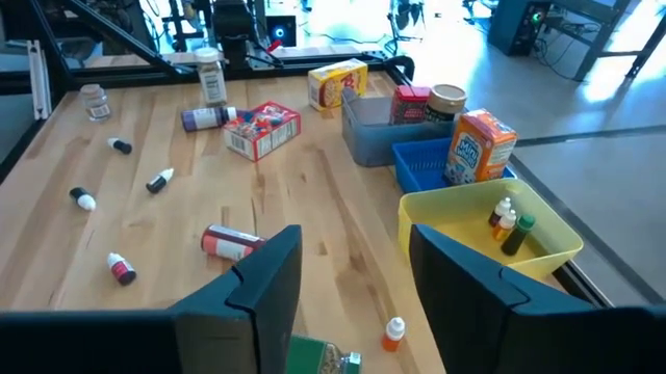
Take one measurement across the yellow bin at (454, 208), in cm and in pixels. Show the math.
Physical size ~ 20.6 cm
Edges: (400, 205), (581, 239)
Apparent size = sqrt((581 - 400)**2 + (239 - 205)**2) = 184 px
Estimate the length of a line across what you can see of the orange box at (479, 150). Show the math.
Physical size ~ 7.8 cm
Edges: (453, 140), (506, 162)
Apparent size = sqrt((506 - 453)**2 + (162 - 140)**2) = 57 px
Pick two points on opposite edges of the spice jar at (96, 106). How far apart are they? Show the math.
Physical size ~ 6.5 cm
Edges: (90, 84), (101, 120)
Apparent size = sqrt((101 - 90)**2 + (120 - 84)**2) = 38 px
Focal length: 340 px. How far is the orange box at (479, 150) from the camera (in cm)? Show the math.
Depth = focal length * physical size / apparent size = 340 * 7.8 / 57 = 46.5 cm
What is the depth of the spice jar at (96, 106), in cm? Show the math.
Depth = focal length * physical size / apparent size = 340 * 6.5 / 38 = 58.2 cm
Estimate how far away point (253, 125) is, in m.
0.572
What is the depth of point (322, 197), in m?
0.508
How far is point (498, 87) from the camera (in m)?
2.764
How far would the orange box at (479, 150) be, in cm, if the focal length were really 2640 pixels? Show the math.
Depth = focal length * physical size / apparent size = 2640 * 7.8 / 57 = 361.3 cm
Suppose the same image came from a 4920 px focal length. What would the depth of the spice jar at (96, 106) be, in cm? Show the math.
Depth = focal length * physical size / apparent size = 4920 * 6.5 / 38 = 841.6 cm
